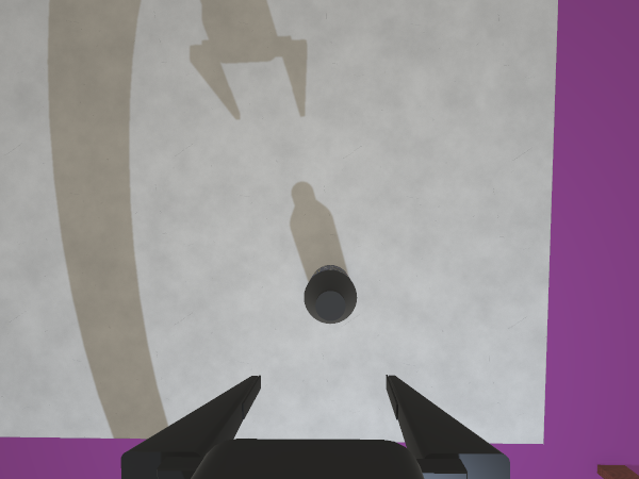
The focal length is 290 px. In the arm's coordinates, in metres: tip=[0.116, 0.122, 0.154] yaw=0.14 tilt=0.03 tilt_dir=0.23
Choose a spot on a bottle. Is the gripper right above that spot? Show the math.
Bottle: pixel (330, 298)
Where the gripper would land: (326, 317)
Error right in the image ≈ 0.005 m
Error up in the image ≈ 0.026 m
Image right, in the arm's axes = (cos(yaw), sin(yaw)) = (cos(0.14), sin(0.14)) = (0.990, 0.140)
Image up, in the arm's axes = (-sin(yaw), cos(yaw)) = (-0.140, 0.990)
Move = error right · image right + error up · image up = 0.005 · (0.990, 0.140) + 0.026 · (-0.140, 0.990) = (0.001, 0.026) m
Target = tip + move = (0.116, 0.122) + (0.001, 0.026) = (0.117, 0.148) m
Distance to move = √(0.001² + 0.026²) = 0.026 m
Lined up (within 0.02 m)? 0.026 ≥ 0.02, so no
